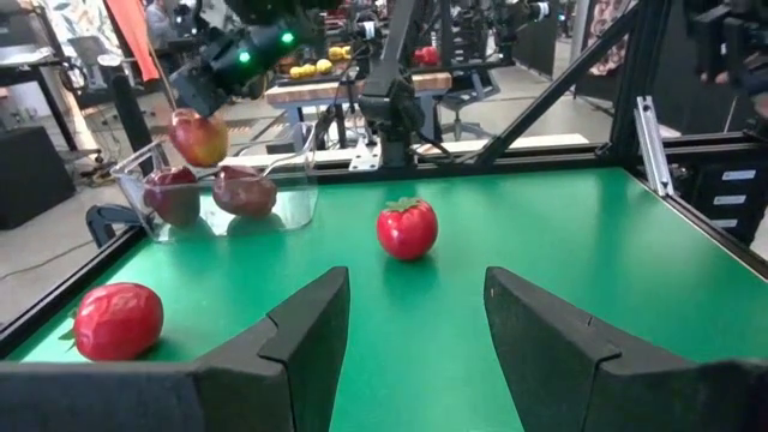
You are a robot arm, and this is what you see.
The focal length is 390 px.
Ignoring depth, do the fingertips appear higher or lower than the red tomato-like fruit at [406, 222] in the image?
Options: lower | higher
lower
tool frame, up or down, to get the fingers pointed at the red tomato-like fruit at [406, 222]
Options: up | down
down
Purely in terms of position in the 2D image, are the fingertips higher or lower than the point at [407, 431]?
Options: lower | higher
higher
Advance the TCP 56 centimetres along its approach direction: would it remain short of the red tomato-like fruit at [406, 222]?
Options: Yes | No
No
